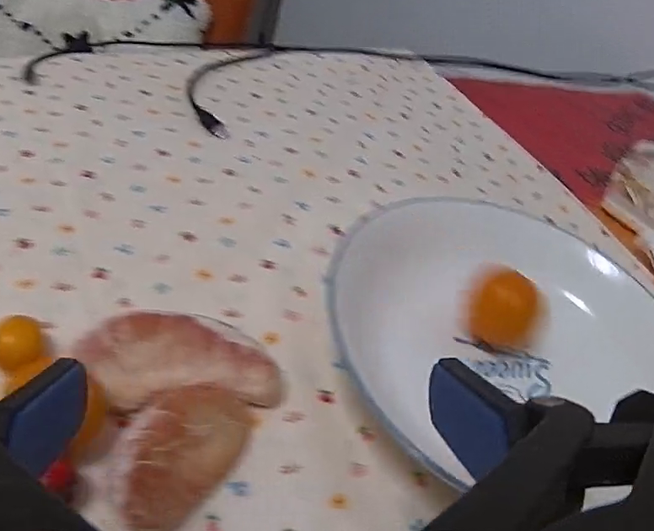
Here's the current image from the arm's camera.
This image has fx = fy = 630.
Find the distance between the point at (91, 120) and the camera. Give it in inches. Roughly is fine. 16in or so.
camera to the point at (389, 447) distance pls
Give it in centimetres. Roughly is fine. That's 26cm.
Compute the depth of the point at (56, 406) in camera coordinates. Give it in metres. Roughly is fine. Approximately 0.12m.
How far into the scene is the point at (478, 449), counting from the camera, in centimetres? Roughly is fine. The depth is 12cm.
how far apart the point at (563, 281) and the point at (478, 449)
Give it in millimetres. It comes to 256mm.
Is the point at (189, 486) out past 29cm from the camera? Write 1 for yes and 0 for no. 0
